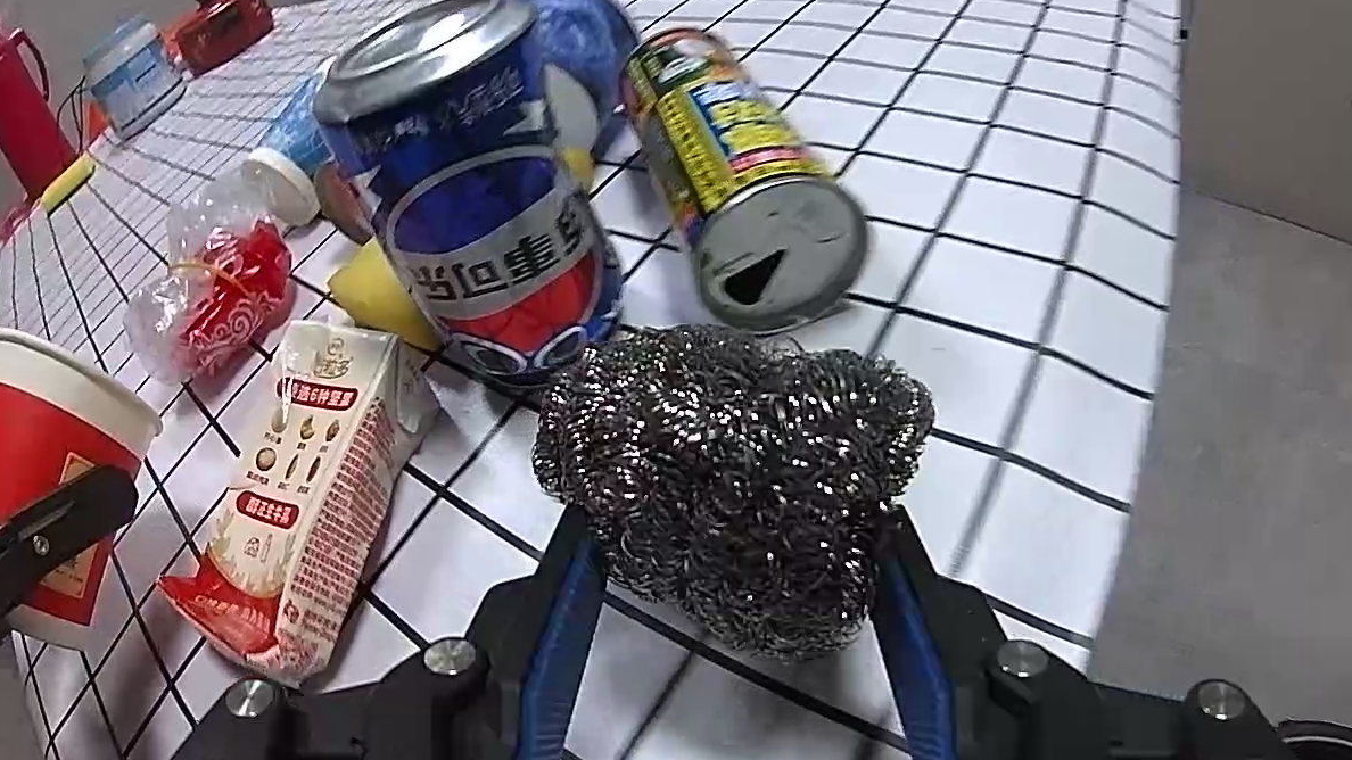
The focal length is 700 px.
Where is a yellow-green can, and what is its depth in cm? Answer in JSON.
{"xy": [741, 173], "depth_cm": 18.4}
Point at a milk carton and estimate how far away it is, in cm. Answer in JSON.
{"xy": [303, 490], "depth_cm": 16.4}
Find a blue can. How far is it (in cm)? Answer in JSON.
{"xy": [485, 207], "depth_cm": 16.1}
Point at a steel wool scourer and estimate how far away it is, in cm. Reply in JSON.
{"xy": [734, 469], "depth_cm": 10.2}
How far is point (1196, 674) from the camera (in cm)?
78.3
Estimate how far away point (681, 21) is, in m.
0.402
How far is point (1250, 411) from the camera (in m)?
1.042
